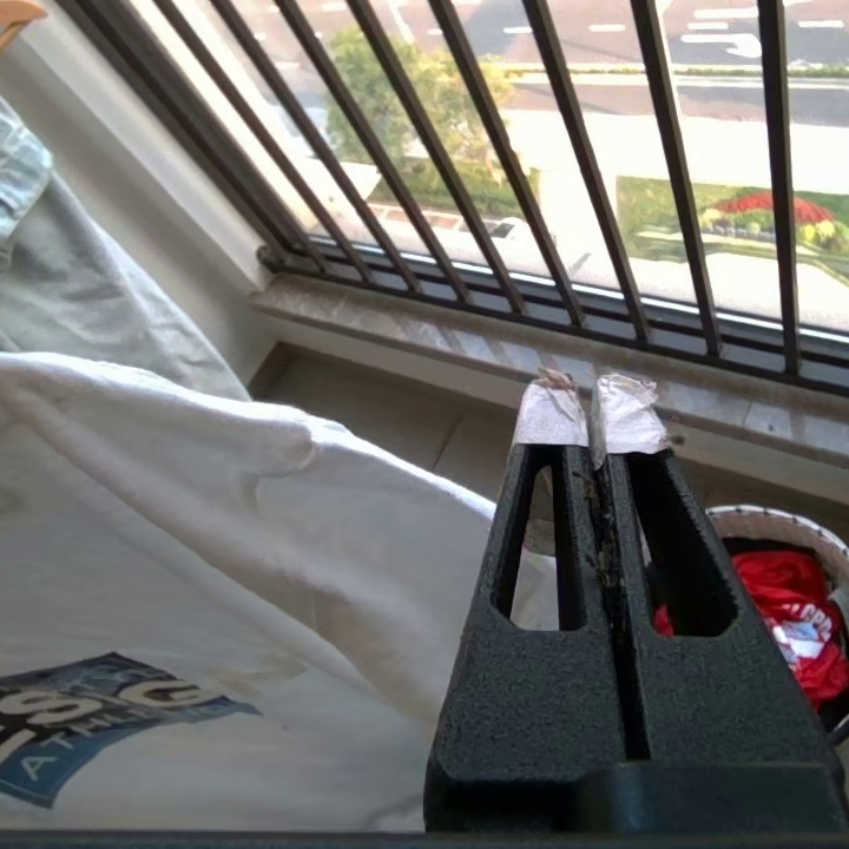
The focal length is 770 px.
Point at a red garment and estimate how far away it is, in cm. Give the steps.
Pixel: (781, 573)
Edge pixels: (767, 551), (845, 688)
Size in pixels = √((845 − 767)² + (688 − 551)²) = 158 px
True size ≈ 20.1 cm
Distance = focal length × true size ÷ size in pixels = 770 × 20.1 ÷ 158 = 98.0 cm
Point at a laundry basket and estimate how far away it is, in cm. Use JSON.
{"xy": [744, 522], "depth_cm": 110.1}
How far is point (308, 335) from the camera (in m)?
1.79
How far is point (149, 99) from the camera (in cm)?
142.8
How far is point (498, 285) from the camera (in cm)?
145.1
